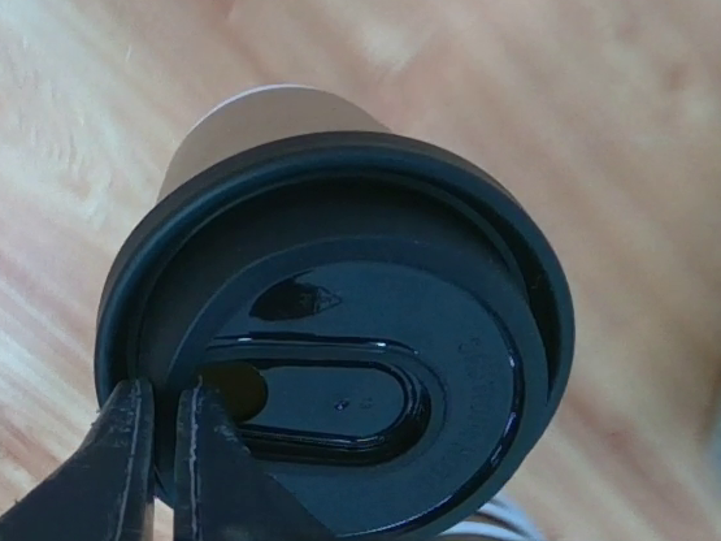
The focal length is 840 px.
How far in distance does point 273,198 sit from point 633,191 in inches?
10.83

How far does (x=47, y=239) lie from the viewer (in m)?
0.33

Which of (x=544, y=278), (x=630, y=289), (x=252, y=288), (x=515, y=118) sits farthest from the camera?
(x=630, y=289)

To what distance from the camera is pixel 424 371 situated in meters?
0.15

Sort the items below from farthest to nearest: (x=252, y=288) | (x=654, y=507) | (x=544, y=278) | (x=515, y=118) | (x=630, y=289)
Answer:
(x=654, y=507) → (x=630, y=289) → (x=515, y=118) → (x=544, y=278) → (x=252, y=288)

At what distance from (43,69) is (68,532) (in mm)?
272

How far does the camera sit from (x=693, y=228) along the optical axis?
1.291 ft

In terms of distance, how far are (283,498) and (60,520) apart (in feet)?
0.08

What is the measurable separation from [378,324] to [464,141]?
22.9 cm

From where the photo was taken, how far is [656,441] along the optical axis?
0.42m

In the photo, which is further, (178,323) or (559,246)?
(559,246)

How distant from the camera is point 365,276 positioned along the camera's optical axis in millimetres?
136

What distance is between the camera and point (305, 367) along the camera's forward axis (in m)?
0.14

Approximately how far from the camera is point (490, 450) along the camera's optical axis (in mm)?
156

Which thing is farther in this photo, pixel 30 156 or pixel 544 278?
pixel 30 156

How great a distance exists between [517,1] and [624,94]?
0.193ft

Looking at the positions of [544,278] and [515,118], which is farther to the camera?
[515,118]

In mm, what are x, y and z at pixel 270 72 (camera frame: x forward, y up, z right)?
(331, 77, -36)

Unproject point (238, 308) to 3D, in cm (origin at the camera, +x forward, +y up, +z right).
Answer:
(13.2, -0.6, -1.9)

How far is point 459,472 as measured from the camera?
0.514ft

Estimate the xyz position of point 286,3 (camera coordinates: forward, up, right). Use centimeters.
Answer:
(32.5, 10.2, -2.9)

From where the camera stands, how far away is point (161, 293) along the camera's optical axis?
138 millimetres

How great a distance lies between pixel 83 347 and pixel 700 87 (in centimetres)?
27.2
